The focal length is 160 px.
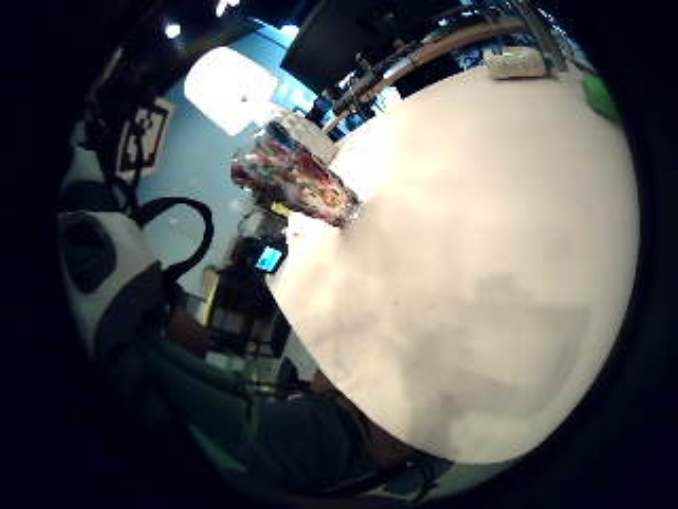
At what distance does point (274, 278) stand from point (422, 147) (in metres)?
0.581

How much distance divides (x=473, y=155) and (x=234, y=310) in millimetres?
2958

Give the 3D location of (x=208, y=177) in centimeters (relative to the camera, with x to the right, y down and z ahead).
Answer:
(-207.1, -85.0, 201.2)

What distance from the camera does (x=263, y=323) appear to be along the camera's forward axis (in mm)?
2363

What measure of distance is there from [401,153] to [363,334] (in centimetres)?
41.8

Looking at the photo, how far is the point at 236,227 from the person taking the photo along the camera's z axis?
2.360 meters

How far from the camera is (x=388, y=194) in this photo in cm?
35.4

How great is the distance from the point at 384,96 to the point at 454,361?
1912mm

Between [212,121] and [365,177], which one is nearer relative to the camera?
[365,177]

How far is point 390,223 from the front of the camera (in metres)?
0.294

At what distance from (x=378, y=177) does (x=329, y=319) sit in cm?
35.4

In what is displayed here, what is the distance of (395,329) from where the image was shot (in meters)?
0.177

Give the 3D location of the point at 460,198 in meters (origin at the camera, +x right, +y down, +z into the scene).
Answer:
(0.187, -0.053, 0.221)

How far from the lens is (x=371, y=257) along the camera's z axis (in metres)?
0.276

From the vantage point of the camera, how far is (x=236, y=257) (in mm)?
2068

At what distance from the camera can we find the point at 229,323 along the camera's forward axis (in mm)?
2019

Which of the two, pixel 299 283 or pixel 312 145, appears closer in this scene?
pixel 299 283

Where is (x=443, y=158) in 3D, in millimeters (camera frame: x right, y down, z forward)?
(214, -156, 293)

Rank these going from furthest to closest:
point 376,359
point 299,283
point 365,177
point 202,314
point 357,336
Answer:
1. point 202,314
2. point 365,177
3. point 299,283
4. point 357,336
5. point 376,359

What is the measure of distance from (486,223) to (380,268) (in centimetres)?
16.6

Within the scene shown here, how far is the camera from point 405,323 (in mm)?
172

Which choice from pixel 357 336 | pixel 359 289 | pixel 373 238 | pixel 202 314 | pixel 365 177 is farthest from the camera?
pixel 202 314

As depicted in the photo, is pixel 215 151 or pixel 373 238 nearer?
pixel 373 238
